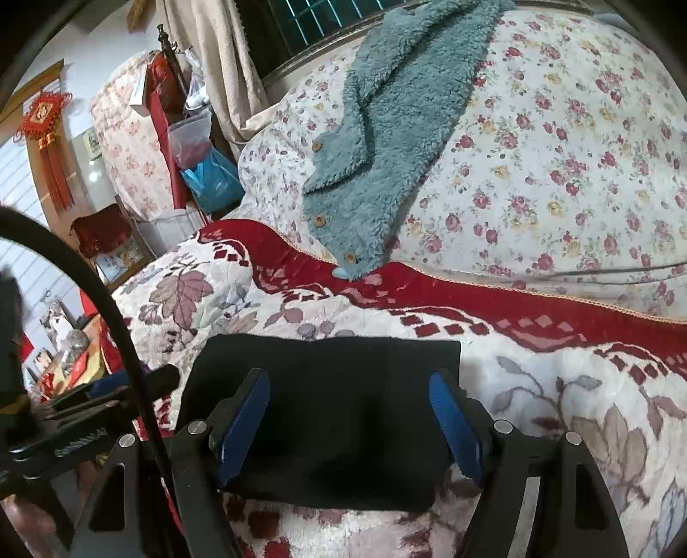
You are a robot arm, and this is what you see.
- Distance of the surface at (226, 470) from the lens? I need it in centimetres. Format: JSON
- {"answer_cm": 6.6}
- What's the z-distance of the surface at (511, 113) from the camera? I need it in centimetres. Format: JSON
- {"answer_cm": 27.6}
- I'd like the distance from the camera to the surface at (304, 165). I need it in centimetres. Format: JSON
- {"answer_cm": 60.6}
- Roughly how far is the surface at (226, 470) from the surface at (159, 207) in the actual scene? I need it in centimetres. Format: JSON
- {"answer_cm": 159.1}
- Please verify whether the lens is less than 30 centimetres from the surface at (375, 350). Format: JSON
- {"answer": true}
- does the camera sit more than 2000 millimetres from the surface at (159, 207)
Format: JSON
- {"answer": false}
